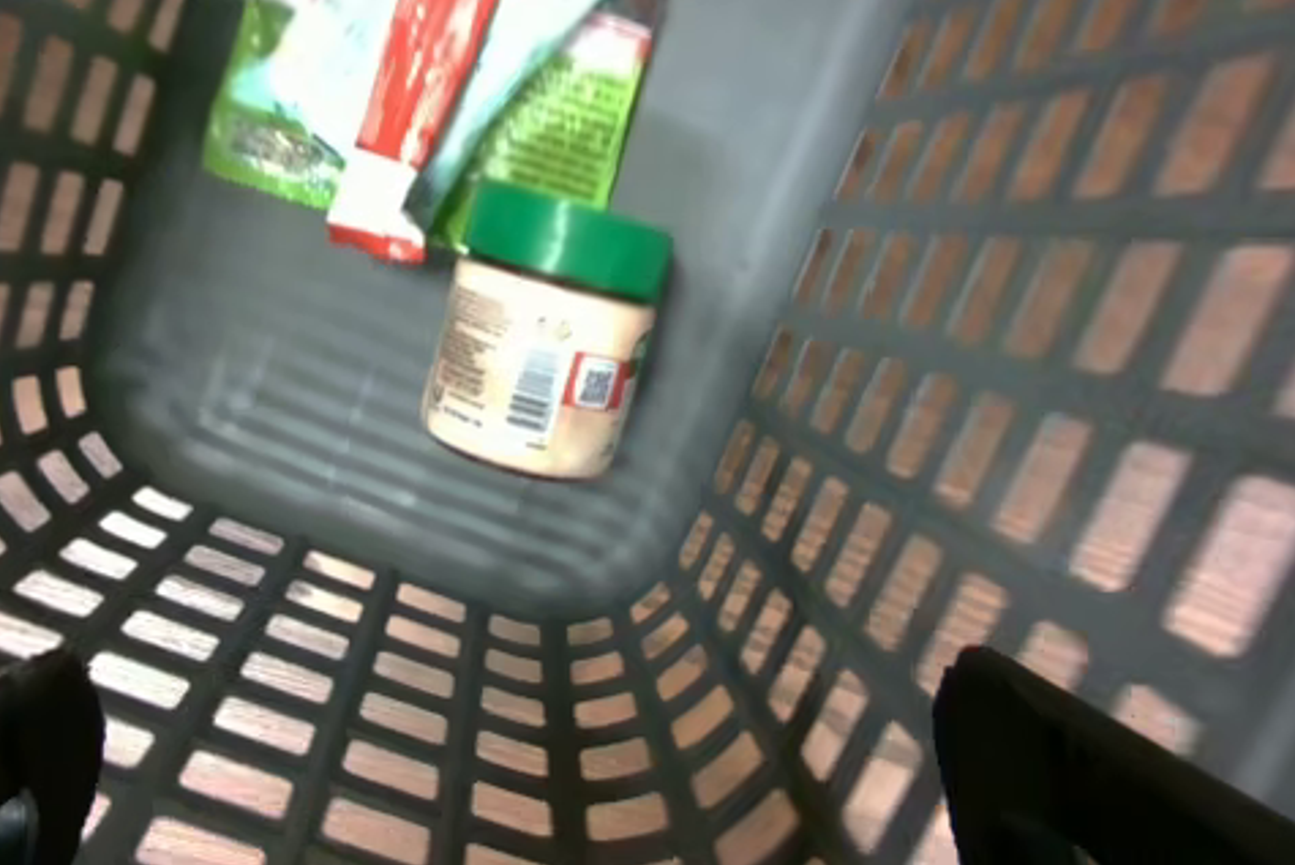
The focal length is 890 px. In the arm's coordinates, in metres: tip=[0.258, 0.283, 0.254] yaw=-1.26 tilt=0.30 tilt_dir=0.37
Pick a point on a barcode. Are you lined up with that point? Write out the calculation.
Barcode: pixel (535, 388)
Where the gripper would land: (531, 405)
Error right in the picture ≈ 0.002 m
Error up in the picture ≈ 0.005 m
Picture right, in the arm's axes = (cos(yaw), sin(yaw)) = (cos(-1.26), sin(-1.26)) = (0.306, -0.952)
Picture up, in the arm's axes = (-sin(yaw), cos(yaw)) = (0.952, 0.306)
Move = error right · picture right + error up · picture up = 0.002 · (0.306, -0.952) + 0.005 · (0.952, 0.306) = (0.005, 0.000) m
Target = tip + move = (0.258, 0.283) + (0.005, 0.000) = (0.263, 0.283) m
Length of the move = √(0.005² + 0.000²) = 0.005 m
Lined up (within 0.02 m)? 0.005 < 0.02, so yes
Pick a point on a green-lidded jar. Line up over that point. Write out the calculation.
Green-lidded jar: pixel (565, 266)
Where the gripper would land: (531, 405)
Error right in the picture ≈ 0.009 m
Error up in the picture ≈ 0.041 m
Picture right, in the arm's axes = (cos(yaw), sin(yaw)) = (cos(-1.26), sin(-1.26)) = (0.306, -0.952)
Picture up, in the arm's axes = (-sin(yaw), cos(yaw)) = (0.952, 0.306)
Move = error right · picture right + error up · picture up = 0.009 · (0.306, -0.952) + 0.041 · (0.952, 0.306) = (0.042, 0.004) m
Target = tip + move = (0.258, 0.283) + (0.042, 0.004) = (0.300, 0.287) m
Length of the move = √(0.042² + 0.004²) = 0.042 m
Lined up already (within 0.02 m)? 0.042 ≥ 0.02, so no
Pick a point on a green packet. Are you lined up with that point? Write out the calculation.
Green packet: pixel (554, 143)
Where the gripper would land: (531, 405)
Error right in the picture ≈ 0.006 m
Error up in the picture ≈ 0.082 m
Picture right, in the arm's axes = (cos(yaw), sin(yaw)) = (cos(-1.26), sin(-1.26)) = (0.306, -0.952)
Picture up, in the arm's axes = (-sin(yaw), cos(yaw)) = (0.952, 0.306)
Move = error right · picture right + error up · picture up = 0.006 · (0.306, -0.952) + 0.082 · (0.952, 0.306) = (0.080, 0.019) m
Target = tip + move = (0.258, 0.283) + (0.080, 0.019) = (0.338, 0.302) m
Length of the move = √(0.080² + 0.019²) = 0.082 m
Lined up (within 0.02 m)? 0.082 ≥ 0.02, so no
